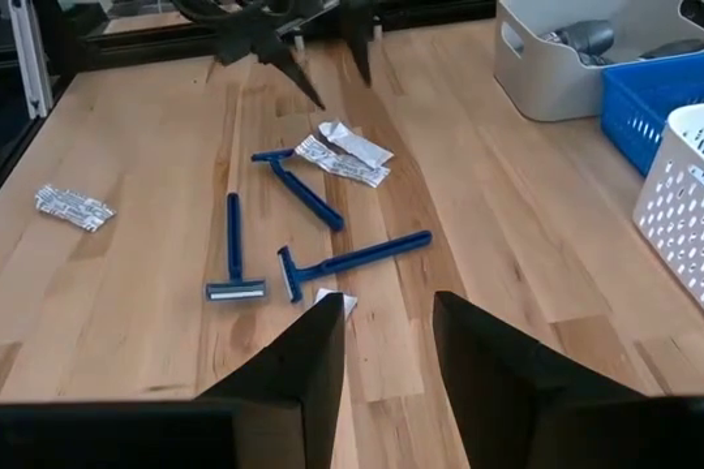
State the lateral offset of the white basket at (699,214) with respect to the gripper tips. Right by 20cm
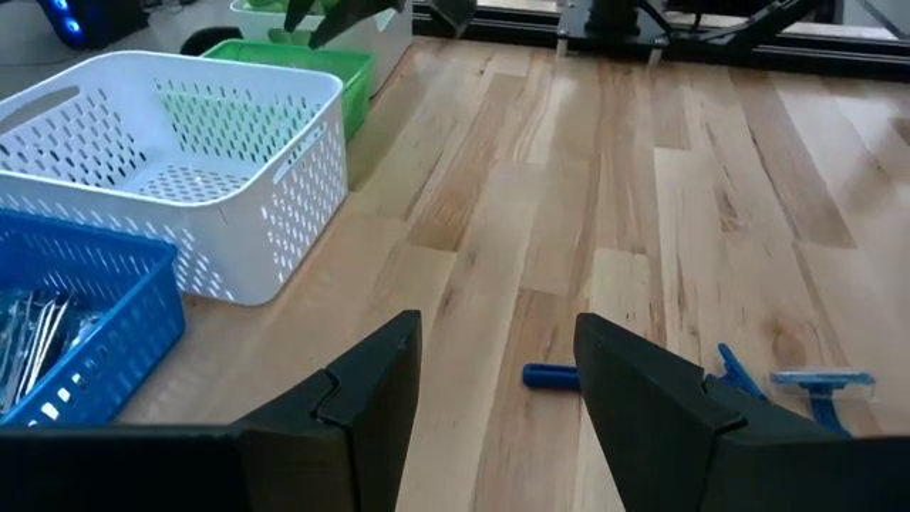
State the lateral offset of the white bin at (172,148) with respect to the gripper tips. Left by 25cm
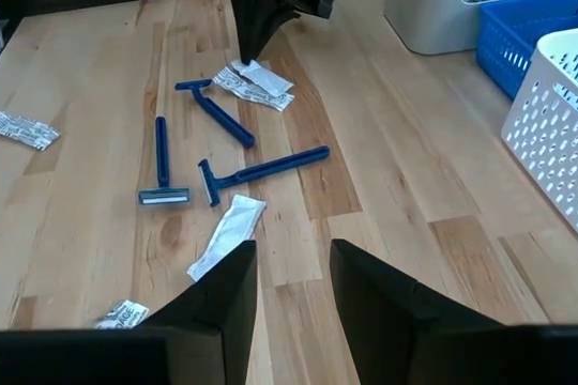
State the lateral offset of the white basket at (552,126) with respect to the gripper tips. Right by 19cm
